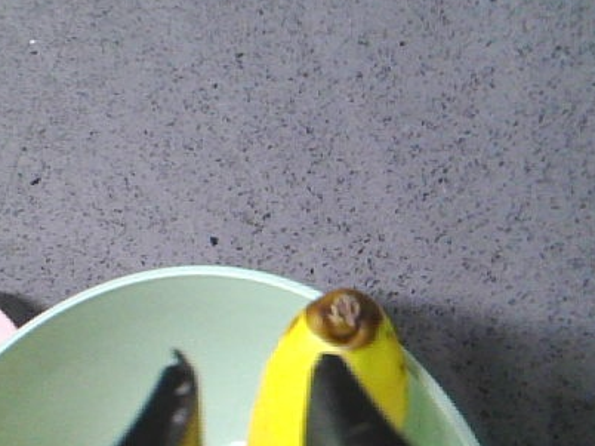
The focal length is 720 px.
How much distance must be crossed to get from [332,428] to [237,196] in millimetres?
276

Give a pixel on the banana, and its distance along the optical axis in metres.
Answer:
(350, 338), 0.170 metres

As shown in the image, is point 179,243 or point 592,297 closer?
point 592,297

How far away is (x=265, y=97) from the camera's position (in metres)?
0.389

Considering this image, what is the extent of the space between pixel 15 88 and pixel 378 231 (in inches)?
10.67

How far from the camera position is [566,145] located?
12.72 inches

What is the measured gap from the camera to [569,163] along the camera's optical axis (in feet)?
1.046

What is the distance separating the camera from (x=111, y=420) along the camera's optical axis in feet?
0.876

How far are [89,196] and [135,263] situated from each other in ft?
0.191

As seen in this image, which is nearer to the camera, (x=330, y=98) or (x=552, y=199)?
(x=552, y=199)

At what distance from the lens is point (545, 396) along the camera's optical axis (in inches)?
10.80

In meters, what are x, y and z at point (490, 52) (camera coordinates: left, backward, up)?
(-0.093, -0.360, 0.082)

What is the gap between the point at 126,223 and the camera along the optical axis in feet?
1.226

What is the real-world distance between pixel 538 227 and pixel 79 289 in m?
0.217

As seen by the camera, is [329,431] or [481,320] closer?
[329,431]

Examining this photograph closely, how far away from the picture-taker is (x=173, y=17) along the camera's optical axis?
0.446 metres

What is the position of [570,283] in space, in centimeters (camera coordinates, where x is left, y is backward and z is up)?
(-10.5, -29.2, -2.3)

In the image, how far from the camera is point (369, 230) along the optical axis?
1.084 ft
